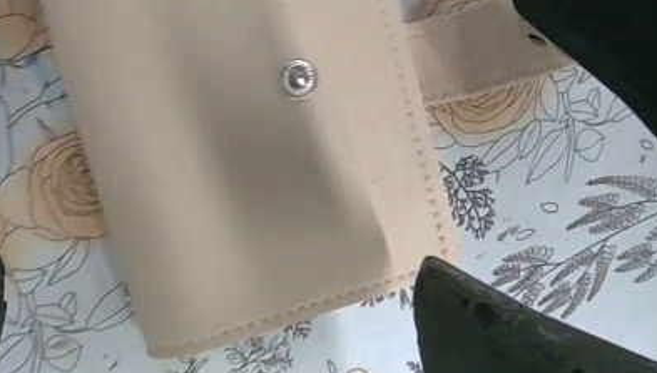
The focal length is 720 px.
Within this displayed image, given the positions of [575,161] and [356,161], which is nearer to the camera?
[356,161]

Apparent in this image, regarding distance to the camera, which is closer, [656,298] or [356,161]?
[356,161]

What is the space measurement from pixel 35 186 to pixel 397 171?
0.084m

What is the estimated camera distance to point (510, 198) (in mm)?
205

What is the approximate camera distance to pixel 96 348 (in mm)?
169

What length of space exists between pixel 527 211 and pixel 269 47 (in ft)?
0.301

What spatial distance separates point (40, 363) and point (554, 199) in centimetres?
14.4

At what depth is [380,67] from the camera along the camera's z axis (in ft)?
0.552

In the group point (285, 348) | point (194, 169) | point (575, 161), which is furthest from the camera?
point (575, 161)

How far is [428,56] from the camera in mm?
183

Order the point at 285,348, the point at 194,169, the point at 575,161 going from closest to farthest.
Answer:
the point at 194,169 → the point at 285,348 → the point at 575,161

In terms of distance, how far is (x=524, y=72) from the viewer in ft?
0.652

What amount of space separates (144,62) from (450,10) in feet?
0.270

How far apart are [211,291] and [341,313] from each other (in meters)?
0.043

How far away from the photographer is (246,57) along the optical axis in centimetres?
15.5

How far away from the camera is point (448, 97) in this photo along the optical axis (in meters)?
0.188

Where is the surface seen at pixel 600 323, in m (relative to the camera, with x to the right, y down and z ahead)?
(0.078, 0.040, 0.224)

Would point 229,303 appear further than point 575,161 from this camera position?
No

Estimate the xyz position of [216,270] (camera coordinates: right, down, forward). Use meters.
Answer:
(-0.026, 0.019, 0.162)

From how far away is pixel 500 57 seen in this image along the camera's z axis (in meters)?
0.195

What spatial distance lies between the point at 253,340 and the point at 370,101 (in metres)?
0.068

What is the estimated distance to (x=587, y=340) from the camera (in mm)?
106

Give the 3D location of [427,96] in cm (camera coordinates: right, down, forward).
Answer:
(2.4, -2.3, 18.5)
